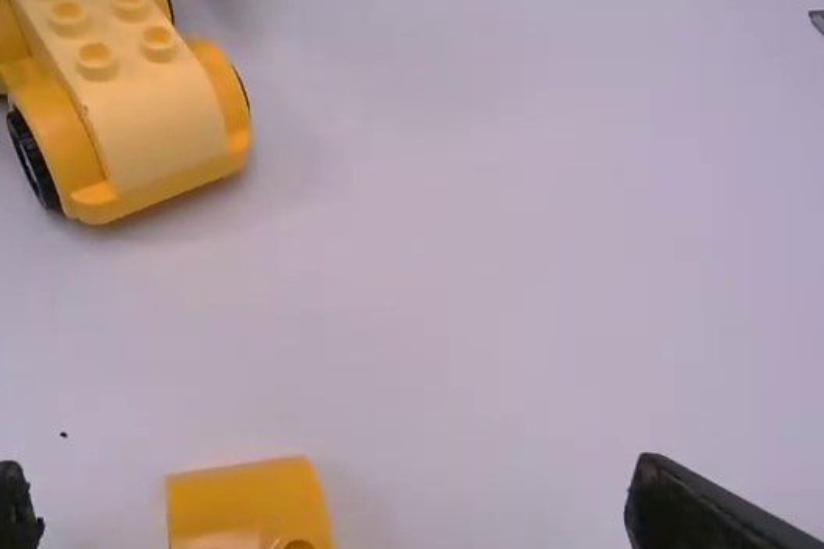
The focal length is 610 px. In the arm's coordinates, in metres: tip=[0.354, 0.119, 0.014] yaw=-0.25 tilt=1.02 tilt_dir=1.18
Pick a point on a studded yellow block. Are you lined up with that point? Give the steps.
Studded yellow block: pixel (250, 541)
Spot straight below the gripper: (298, 525)
Gap right in the image ~ -0.009 m
Gap up in the image ~ -0.003 m
Image right, in the arm's axes = (cos(yaw), sin(yaw)) = (cos(-0.25), sin(-0.25)) = (0.969, -0.247)
Image up, in the arm's axes = (-sin(yaw), cos(yaw)) = (0.247, 0.969)
Move = gap right * image right + gap up * image up = -0.009 * (0.969, -0.247) + (-0.003) * (0.247, 0.969) = (-0.009, -0.001) m
Goal = tip + move = (0.354, 0.119) + (-0.009, -0.001) = (0.345, 0.118) m
Length of the move = sqrt((-0.009)**2 + (-0.001)**2) = 0.009 m
Lined up (within 0.02 m)? 0.009 < 0.02, so yes
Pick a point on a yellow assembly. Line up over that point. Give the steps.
Yellow assembly: pixel (128, 114)
Spot straight below the gripper: (298, 525)
Gap right in the image ~ -0.046 m
Gap up in the image ~ 0.090 m
Image right, in the arm's axes = (cos(yaw), sin(yaw)) = (cos(-0.25), sin(-0.25)) = (0.969, -0.247)
Image up, in the arm's axes = (-sin(yaw), cos(yaw)) = (0.247, 0.969)
Move = gap right * image right + gap up * image up = -0.046 * (0.969, -0.247) + 0.090 * (0.247, 0.969) = (-0.022, 0.099) m
Goal = tip + move = (0.354, 0.119) + (-0.022, 0.099) = (0.332, 0.218) m
Length of the move = sqrt((-0.022)**2 + 0.099**2) = 0.101 m
Lined up before the move (within 0.02 m)? 0.101 >= 0.02, so no
